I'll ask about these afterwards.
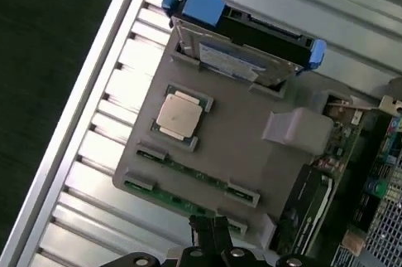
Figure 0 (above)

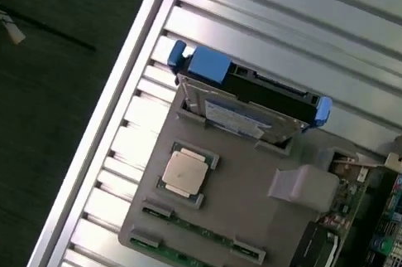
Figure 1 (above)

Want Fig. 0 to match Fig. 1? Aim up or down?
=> Up
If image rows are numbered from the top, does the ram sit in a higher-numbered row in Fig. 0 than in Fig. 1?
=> No
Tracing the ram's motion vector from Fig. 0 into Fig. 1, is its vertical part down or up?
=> Down
